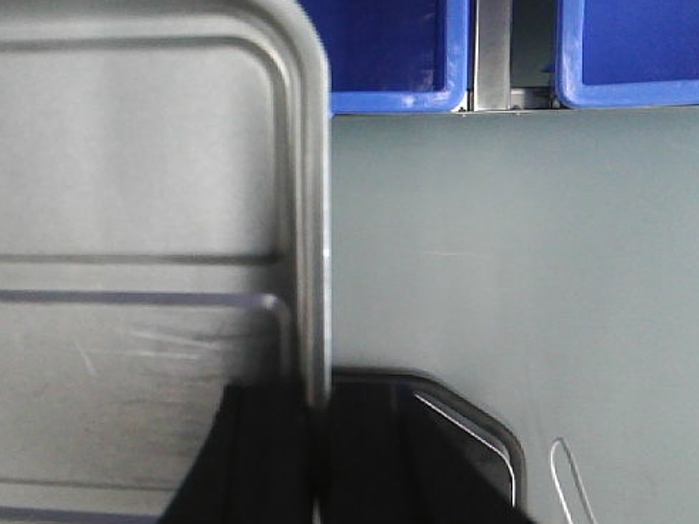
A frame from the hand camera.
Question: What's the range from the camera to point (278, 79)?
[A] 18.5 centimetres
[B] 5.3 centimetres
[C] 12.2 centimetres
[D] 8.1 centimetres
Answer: C

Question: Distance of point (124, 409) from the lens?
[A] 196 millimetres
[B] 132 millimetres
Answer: B

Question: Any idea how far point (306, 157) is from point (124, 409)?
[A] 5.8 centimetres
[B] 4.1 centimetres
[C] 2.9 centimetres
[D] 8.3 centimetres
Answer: A

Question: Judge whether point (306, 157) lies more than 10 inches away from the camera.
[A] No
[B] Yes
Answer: A

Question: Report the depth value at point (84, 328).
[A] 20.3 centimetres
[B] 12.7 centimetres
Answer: B

